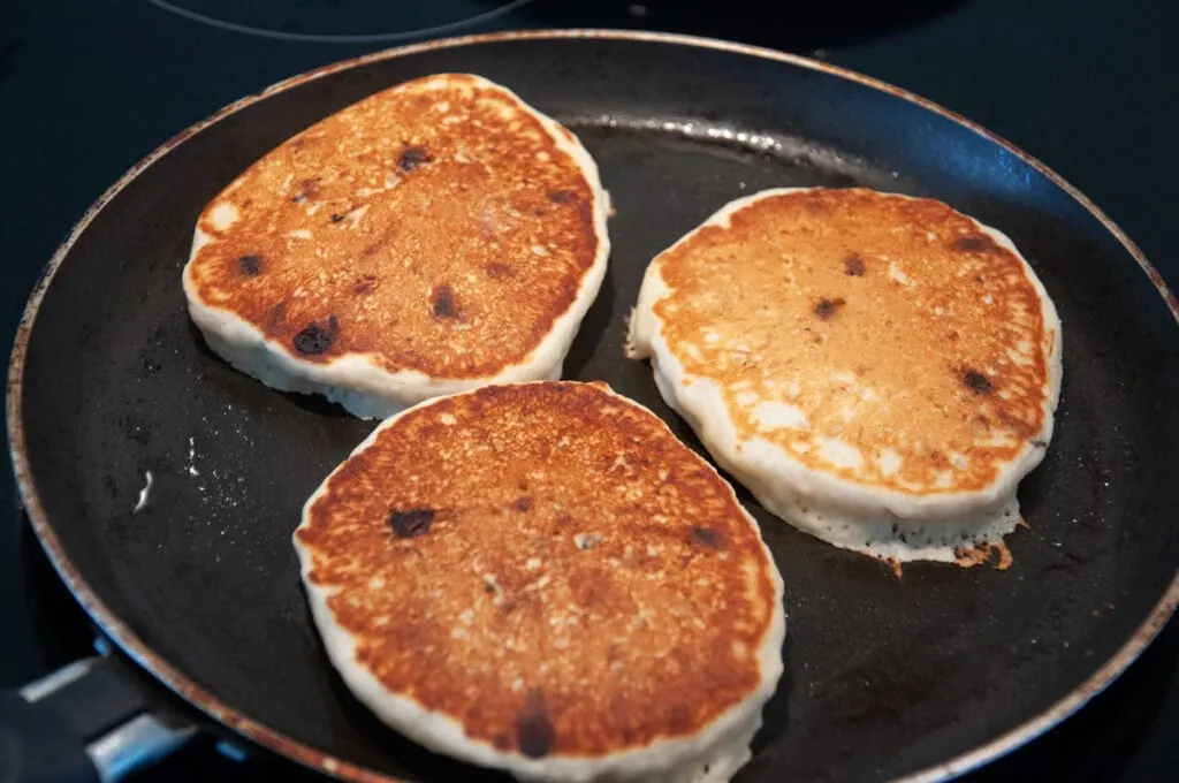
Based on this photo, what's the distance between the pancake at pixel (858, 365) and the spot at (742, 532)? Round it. ~6 centimetres
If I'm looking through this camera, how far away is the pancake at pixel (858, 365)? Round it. ~37 centimetres
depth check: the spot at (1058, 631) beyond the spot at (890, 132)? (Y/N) N
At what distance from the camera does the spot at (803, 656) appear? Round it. ~35 centimetres
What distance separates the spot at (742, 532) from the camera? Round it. ~34 centimetres
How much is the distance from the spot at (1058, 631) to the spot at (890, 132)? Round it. ~16 centimetres
